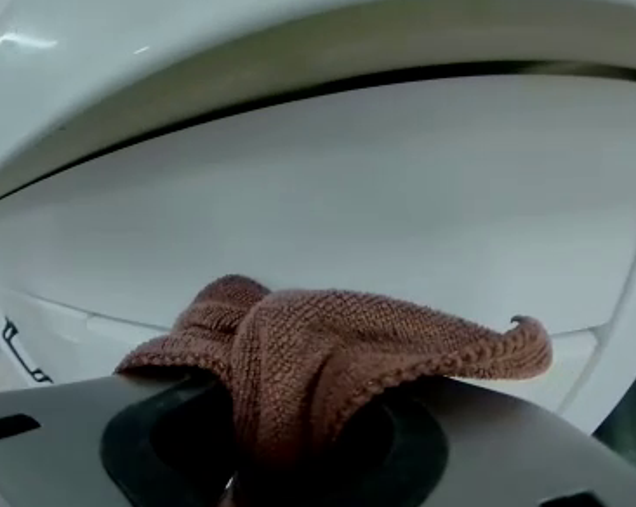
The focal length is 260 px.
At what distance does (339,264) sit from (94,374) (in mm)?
233

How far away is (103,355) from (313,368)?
15.7 cm

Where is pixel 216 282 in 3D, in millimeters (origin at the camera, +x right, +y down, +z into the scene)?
(-35, 11, 87)

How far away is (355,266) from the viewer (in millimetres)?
75

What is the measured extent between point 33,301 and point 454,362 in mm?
278

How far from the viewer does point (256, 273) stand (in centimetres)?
8.4

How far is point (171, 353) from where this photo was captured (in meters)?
0.077

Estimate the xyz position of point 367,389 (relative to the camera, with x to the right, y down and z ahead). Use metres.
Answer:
(0.015, 0.039, 0.072)

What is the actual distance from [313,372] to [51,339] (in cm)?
25.9

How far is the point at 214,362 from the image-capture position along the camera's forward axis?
3.07 inches

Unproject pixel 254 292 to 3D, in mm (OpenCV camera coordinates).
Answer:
(-23, 14, 93)

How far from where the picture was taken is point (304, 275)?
0.259 feet

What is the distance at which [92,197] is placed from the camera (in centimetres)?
7.9

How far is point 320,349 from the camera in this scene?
85 millimetres

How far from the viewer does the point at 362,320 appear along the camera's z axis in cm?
8.5

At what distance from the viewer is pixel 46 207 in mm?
88
